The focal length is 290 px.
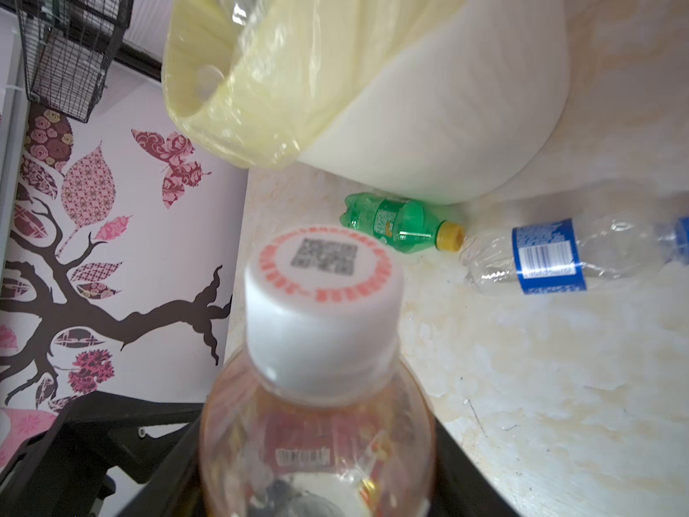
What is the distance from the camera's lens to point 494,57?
0.598 ft

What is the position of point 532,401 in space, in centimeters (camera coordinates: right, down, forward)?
(17.2, 12.4, 29.5)

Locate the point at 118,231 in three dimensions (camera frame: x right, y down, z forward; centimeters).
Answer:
(-50.1, -5.6, 58.9)

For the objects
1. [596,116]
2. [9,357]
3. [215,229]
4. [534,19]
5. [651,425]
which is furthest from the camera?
[215,229]

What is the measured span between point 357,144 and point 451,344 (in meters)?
0.25

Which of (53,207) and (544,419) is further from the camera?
(53,207)

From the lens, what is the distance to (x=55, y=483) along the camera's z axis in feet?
0.46

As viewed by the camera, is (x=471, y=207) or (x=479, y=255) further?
(x=471, y=207)

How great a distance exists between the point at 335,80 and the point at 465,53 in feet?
0.28

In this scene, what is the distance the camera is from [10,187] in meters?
0.44

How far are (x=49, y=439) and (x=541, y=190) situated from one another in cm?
41.5

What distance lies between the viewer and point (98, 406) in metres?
0.16

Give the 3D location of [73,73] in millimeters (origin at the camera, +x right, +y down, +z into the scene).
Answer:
(-528, -338, 497)

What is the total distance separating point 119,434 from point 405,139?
253mm

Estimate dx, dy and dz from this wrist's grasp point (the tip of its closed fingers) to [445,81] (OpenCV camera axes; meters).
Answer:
(0.070, -0.144, 0.077)

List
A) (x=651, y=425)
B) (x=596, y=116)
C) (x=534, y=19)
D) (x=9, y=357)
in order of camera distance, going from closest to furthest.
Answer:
(x=534, y=19), (x=651, y=425), (x=596, y=116), (x=9, y=357)

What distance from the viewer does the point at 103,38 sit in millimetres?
520

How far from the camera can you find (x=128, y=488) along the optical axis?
58 mm

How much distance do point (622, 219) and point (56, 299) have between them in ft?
2.78

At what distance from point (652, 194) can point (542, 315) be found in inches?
4.74

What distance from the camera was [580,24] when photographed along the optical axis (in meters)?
0.29

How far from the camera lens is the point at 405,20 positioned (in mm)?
126

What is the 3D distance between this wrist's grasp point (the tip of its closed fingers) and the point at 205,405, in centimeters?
3.5

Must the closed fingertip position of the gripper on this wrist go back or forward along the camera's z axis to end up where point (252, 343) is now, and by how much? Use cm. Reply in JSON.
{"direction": "back", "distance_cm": 3.5}

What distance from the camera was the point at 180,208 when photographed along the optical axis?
0.68 metres

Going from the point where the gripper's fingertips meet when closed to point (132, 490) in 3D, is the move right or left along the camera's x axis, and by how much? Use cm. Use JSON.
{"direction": "left", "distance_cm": 3.4}

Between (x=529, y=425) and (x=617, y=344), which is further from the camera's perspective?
(x=529, y=425)
